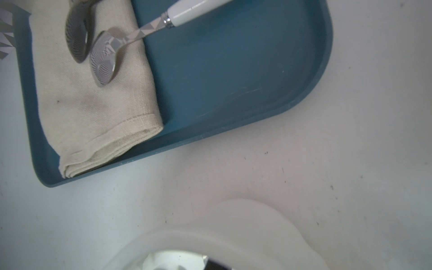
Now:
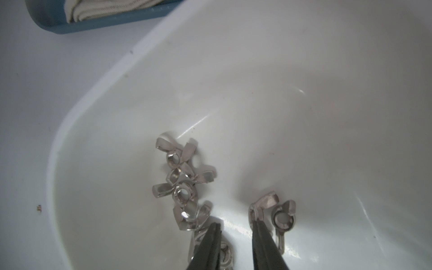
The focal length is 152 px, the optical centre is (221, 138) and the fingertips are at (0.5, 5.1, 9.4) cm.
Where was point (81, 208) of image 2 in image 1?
out of view
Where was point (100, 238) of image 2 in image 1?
out of view
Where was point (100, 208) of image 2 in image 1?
out of view
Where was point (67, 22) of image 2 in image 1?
[64, 178]
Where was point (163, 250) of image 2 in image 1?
out of view
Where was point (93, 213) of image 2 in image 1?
out of view
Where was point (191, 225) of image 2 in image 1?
out of view
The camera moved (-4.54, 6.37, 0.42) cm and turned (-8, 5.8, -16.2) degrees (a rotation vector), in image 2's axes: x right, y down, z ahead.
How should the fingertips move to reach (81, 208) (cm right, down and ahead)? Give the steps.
Same point in image 1: out of view, so can't triangulate
Depth by eye ~ 7.9 cm
Right of the camera ~ -7.4 cm
Down from the camera ~ 3.4 cm
From the fingertips = (right, down, depth) - fingertips = (-7.4, 3.4, 7.9) - (0.5, 5.1, 9.4) = (-7.9, -1.7, -1.5) cm
Between the fingers? no
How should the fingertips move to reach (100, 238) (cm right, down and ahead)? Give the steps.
Same point in image 1: out of view, so can't triangulate
Depth by eye ~ 8.5 cm
Right of the camera ~ -6.8 cm
Down from the camera ~ 5.2 cm
From the fingertips = (right, down, depth) - fingertips = (-6.8, 5.2, 8.5) - (0.5, 5.1, 9.4) = (-7.3, 0.1, -0.9) cm
Between the fingers? no
